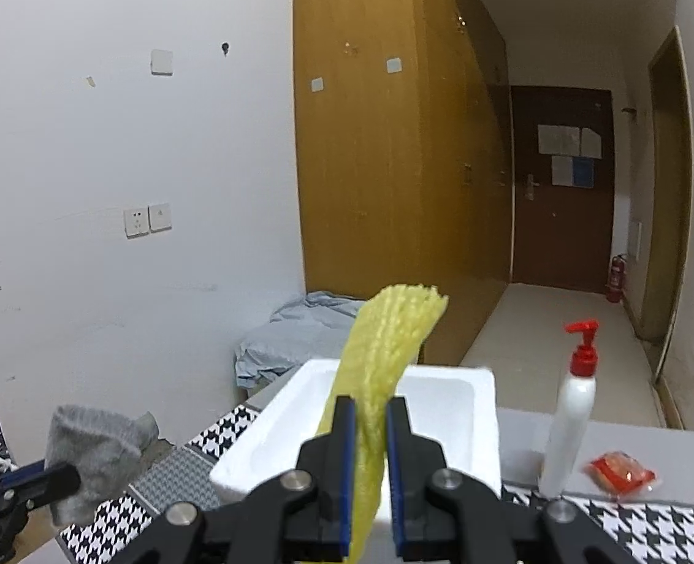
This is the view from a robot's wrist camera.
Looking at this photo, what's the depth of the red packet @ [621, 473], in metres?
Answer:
0.299 metres.
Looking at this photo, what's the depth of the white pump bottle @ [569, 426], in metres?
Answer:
0.295 metres.
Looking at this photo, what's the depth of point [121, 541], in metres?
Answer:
0.284 metres.
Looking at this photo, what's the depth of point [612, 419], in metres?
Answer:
1.422 metres.
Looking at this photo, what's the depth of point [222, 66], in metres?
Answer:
1.196 metres.
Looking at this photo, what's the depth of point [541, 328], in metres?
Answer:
2.546 metres.
